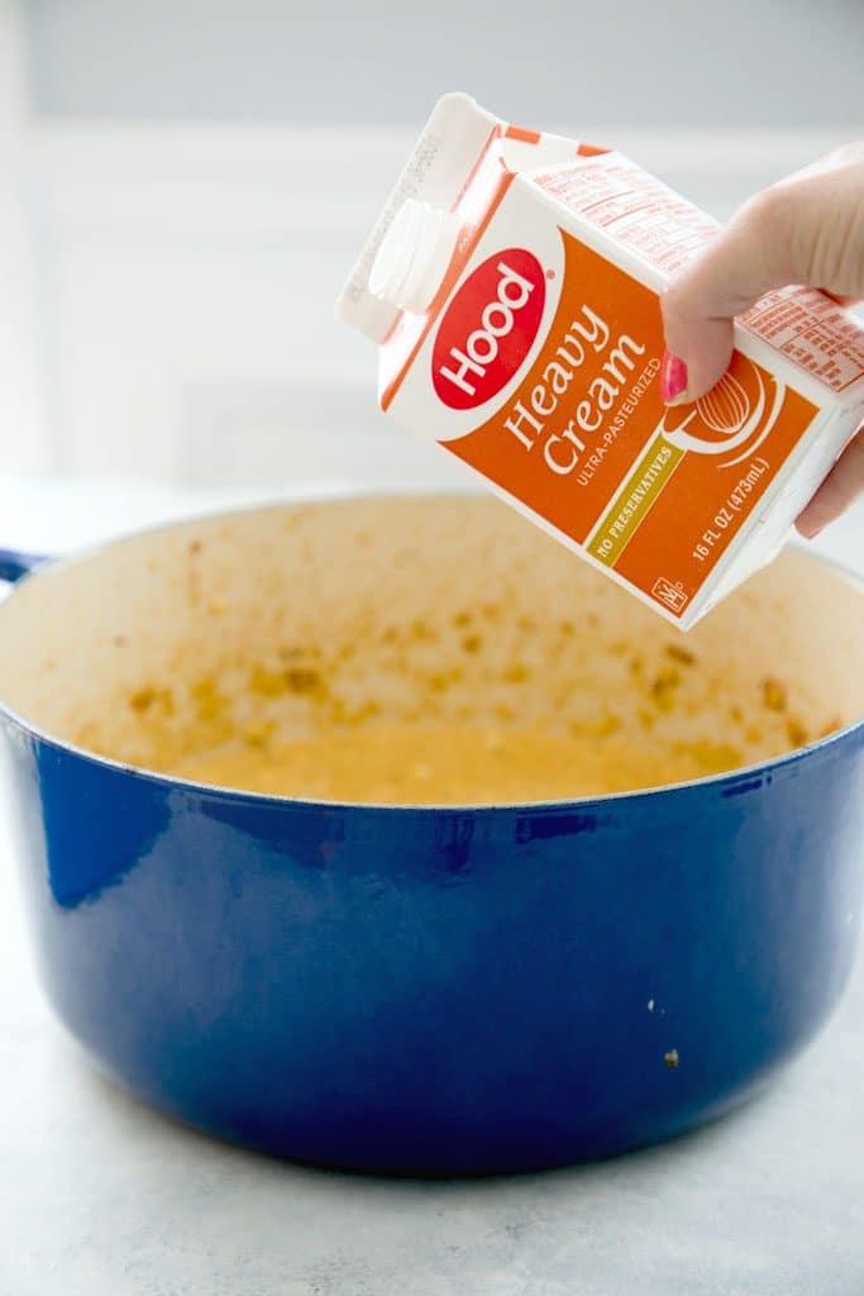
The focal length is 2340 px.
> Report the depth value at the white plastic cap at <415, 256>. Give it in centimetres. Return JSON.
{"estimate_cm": 62}
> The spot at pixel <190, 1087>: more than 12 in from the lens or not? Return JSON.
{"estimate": true}
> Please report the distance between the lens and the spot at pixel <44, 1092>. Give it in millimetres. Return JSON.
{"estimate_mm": 690}
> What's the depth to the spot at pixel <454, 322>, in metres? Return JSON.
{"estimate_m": 0.62}
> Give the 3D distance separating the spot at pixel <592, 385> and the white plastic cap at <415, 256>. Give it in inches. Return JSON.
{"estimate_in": 2}
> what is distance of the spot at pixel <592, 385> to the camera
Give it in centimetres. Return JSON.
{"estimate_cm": 61}
